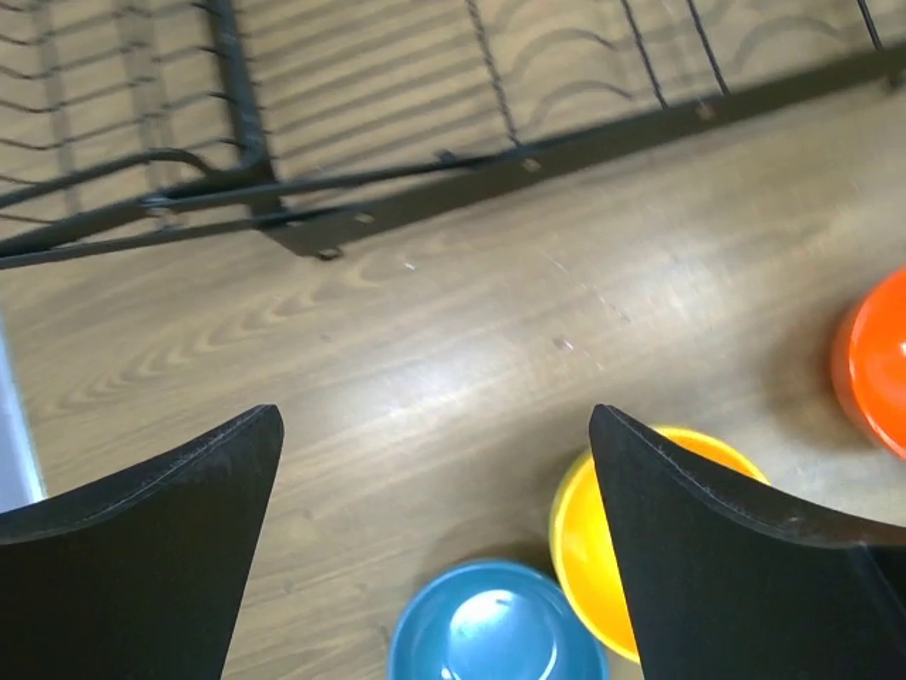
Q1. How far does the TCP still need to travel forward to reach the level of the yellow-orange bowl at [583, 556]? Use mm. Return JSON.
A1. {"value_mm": 19}

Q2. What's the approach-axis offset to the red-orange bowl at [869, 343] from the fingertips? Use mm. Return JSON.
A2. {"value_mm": 111}

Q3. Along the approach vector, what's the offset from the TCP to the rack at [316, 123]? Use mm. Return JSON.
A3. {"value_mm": 279}

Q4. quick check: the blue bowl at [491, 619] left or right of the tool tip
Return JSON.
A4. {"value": "right"}

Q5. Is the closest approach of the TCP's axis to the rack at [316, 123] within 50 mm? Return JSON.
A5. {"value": false}

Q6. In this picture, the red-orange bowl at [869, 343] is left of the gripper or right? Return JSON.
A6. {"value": "right"}

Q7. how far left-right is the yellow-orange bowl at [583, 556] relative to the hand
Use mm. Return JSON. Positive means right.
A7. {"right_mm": 72}

